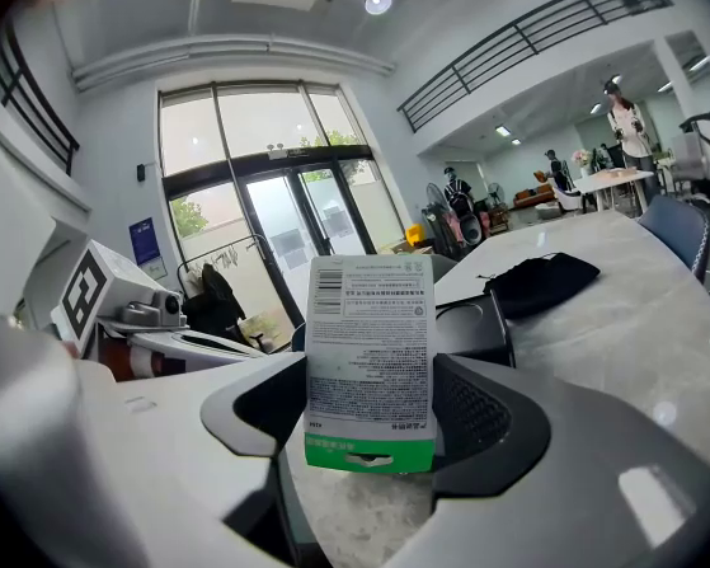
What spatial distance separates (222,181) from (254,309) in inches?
68.40

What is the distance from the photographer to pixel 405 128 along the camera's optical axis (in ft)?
10.831

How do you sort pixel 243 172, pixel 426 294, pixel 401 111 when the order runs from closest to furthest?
pixel 426 294 → pixel 243 172 → pixel 401 111

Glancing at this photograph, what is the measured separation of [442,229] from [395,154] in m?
1.752

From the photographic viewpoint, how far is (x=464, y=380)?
0.207 feet

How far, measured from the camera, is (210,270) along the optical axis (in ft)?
5.838

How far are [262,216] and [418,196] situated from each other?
279.9 cm

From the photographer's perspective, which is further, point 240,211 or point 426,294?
point 240,211

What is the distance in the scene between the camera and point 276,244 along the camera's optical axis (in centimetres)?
247.1

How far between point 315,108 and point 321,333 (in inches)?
165.28

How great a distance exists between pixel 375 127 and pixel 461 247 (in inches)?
110.46

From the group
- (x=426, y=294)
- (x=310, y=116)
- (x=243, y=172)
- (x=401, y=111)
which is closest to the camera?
(x=426, y=294)

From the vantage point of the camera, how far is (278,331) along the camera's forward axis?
246.4cm

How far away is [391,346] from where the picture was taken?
3.60 inches

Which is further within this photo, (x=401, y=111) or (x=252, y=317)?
(x=401, y=111)

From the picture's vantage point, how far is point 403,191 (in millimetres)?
3180

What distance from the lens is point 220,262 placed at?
2.101 meters

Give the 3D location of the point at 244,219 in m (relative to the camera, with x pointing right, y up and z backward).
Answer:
(-1.474, 0.822, -2.278)

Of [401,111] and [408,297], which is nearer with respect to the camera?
[408,297]

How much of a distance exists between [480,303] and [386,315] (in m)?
0.275

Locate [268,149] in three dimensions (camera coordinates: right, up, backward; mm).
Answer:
(-1332, 1960, -2341)

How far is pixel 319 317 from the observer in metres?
0.099

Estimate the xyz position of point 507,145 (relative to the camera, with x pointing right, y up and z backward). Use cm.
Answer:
(411.3, 370.2, -345.6)
